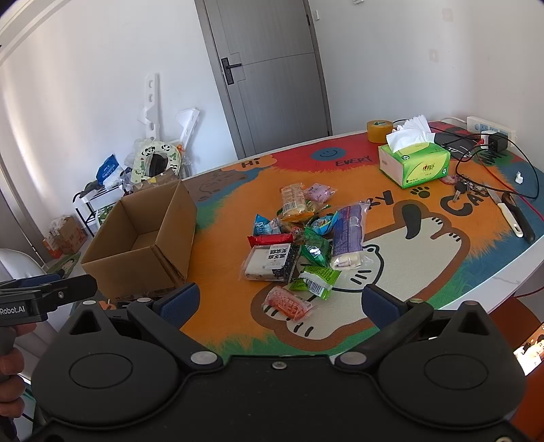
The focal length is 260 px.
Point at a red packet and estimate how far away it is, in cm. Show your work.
Position in the image: (287, 302)
Edge pixels: (282, 314), (293, 294)
Apparent span = √((293 − 282)² + (314 − 294)²) = 23 px
True span ≈ 2.7 cm
Depth = focal length × true span / apparent span = 260 × 2.7 / 23 = 30.5 cm
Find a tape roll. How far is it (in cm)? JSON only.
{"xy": [379, 131], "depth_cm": 63.1}
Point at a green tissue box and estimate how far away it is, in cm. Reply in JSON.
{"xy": [413, 163], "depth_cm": 41.7}
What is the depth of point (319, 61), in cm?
175.7
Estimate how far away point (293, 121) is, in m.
2.035
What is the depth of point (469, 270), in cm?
27.2
